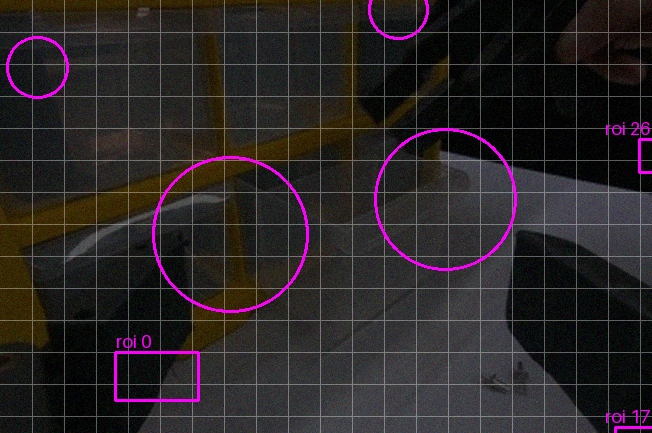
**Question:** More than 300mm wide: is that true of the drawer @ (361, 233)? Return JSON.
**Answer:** {"result": false}

